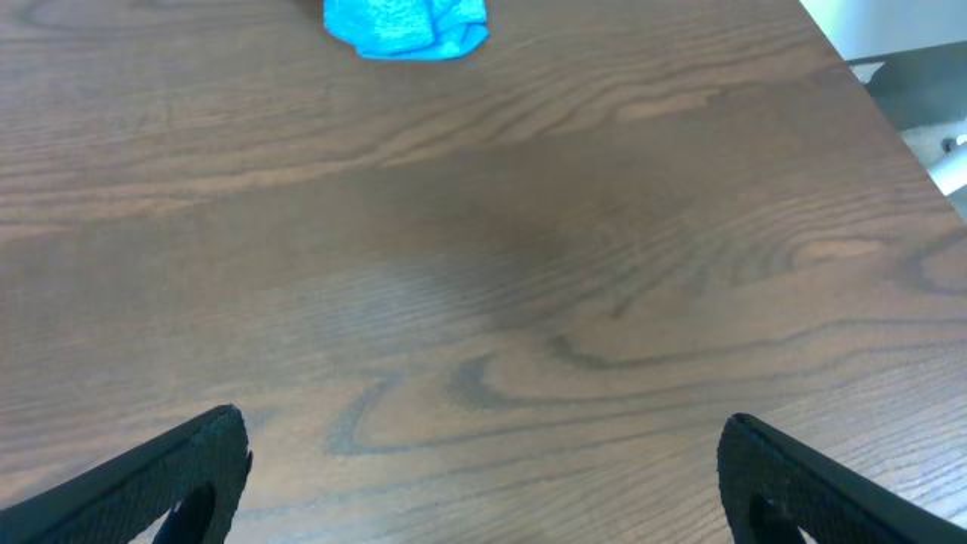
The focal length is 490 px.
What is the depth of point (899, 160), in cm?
46.4
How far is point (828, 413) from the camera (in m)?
0.365
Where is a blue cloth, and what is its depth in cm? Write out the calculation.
Pixel: (398, 29)
Edges: (330, 30), (487, 30)
Size in pixels = 487 - 330 = 157 px
True size ~ 15.1 cm
Depth = focal length * true size / size in pixels = 490 * 15.1 / 157 = 47.1 cm
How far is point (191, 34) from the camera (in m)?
0.465
